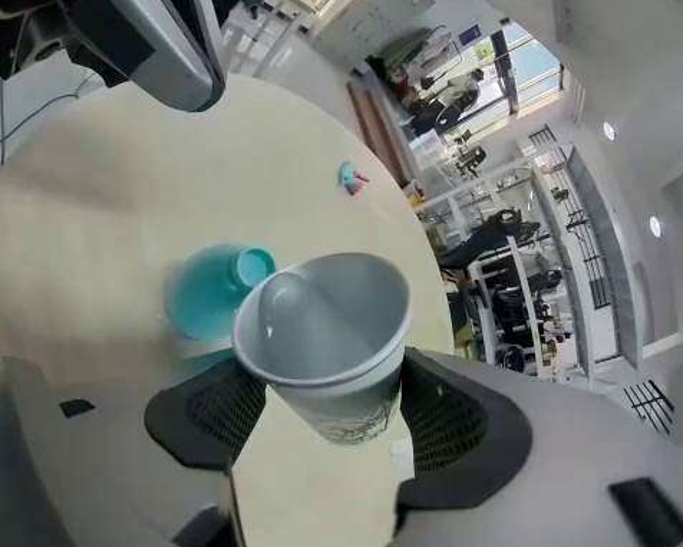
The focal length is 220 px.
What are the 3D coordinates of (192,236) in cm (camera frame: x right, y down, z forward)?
(-16.2, -3.8, 20.5)

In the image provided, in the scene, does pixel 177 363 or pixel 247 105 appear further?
pixel 247 105

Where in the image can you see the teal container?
(207,290)

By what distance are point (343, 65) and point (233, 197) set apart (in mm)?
4031

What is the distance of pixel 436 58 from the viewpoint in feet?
8.61

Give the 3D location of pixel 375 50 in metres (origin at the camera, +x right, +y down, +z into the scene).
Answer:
(0.595, -3.519, 2.406)

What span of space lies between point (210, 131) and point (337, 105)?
272.4cm

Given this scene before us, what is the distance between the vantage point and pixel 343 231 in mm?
394

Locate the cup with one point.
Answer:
(329, 340)

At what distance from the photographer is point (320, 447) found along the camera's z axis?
256 mm

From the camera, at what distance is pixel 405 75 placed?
2957mm

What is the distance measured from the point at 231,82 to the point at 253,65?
208.3cm

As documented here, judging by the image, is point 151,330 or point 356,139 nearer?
point 151,330

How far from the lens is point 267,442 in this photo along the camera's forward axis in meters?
0.21

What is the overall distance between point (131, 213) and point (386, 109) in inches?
146.46

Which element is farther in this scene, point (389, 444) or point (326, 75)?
point (326, 75)

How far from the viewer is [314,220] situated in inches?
13.72

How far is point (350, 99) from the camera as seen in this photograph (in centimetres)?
248.5

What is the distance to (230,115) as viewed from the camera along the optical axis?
0.862ft
